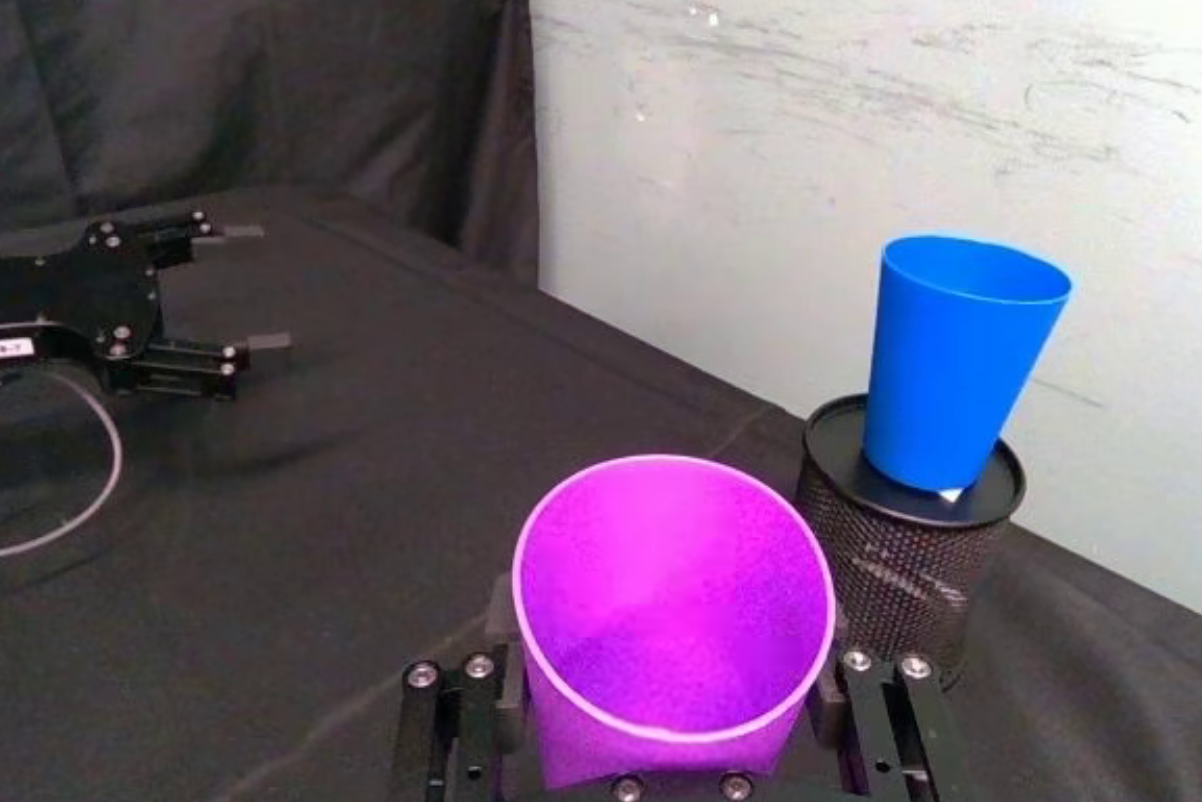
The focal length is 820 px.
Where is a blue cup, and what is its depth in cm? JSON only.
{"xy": [969, 307], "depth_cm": 26.2}
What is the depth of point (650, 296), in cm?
97.3
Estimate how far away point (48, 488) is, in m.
0.414
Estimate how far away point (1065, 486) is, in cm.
68.4
